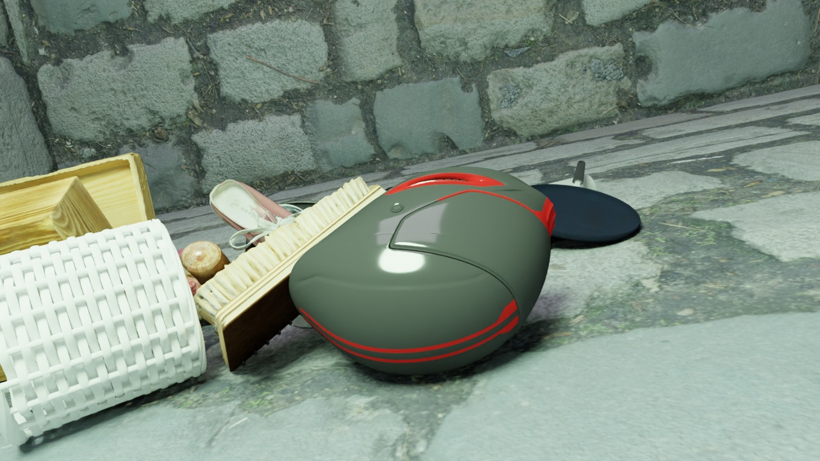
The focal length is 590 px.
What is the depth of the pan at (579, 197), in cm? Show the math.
Opposite edges: (579, 160), (623, 240)
True size across the line of sight ≈ 15.1 cm
Size in the image = √((623 - 579)² + (240 - 160)²) = 91 px
Depth = focal length × true size / size in the image = 590 × 15.1 / 91 = 97.9 cm
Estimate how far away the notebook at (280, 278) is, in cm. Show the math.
Opposite edges: (219, 337), (383, 193)
True size across the line of sight ≈ 24.2 cm
Size in the image = √((383 - 219)² + (337 - 193)²) = 218 px
Depth = focal length × true size / size in the image = 590 × 24.2 / 218 = 65.5 cm
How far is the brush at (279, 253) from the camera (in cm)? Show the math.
Opposite edges: (199, 316), (363, 180)
True size across the line of sight ≈ 25.4 cm
Size in the image = √((363 - 199)² + (316 - 180)²) = 213 px
Depth = focal length × true size / size in the image = 590 × 25.4 / 213 = 70.4 cm
